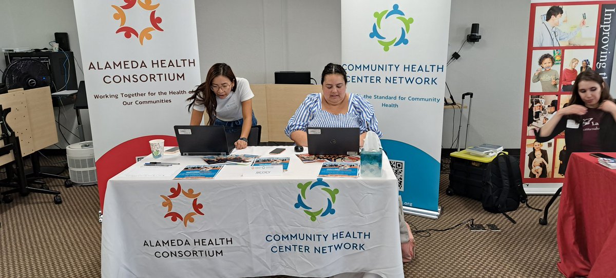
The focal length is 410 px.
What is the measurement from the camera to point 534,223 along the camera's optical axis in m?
3.19

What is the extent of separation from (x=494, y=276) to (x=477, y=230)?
2.14ft

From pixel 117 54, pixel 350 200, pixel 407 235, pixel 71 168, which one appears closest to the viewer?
pixel 350 200

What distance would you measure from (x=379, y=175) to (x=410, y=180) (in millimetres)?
1448

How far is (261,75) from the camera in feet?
18.6

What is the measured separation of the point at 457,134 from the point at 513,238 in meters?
2.37

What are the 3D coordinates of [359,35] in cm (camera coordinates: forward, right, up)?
(328, 41, 83)

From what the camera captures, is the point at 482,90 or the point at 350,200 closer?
the point at 350,200

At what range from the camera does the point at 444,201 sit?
3.72m

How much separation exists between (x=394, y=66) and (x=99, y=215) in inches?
107

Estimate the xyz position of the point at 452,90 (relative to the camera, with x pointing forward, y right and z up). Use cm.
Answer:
(494, 175, 59)

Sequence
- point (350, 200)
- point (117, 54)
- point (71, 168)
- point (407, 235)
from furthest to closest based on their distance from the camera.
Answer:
point (71, 168)
point (117, 54)
point (407, 235)
point (350, 200)

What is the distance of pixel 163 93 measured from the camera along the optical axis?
3.20m

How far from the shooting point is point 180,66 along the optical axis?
3164mm

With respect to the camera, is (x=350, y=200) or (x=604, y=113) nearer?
(x=350, y=200)

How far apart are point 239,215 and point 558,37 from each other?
3009 millimetres

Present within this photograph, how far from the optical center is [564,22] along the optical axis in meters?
3.36

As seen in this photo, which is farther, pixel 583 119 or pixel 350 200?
pixel 583 119

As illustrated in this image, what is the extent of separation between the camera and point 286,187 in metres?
2.06

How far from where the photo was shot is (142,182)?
2.10 m

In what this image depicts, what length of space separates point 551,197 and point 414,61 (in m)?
1.89

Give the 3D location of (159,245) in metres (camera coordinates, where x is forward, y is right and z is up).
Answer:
(2.18, -0.79, -0.57)

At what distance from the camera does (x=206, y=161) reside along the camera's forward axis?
7.91 feet
